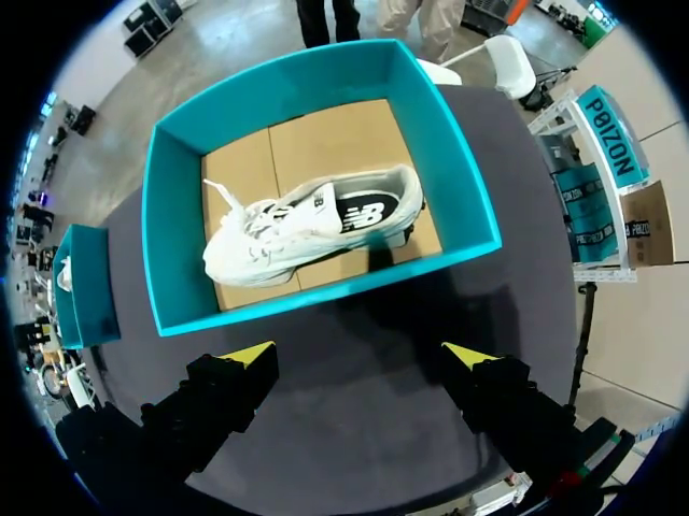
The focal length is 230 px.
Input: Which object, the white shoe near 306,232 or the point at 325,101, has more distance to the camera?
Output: the point at 325,101
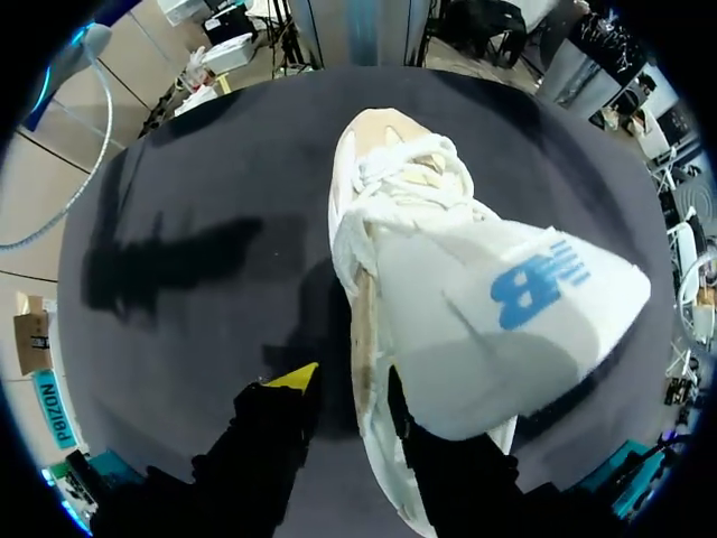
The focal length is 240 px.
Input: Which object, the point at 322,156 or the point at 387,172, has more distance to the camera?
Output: the point at 322,156
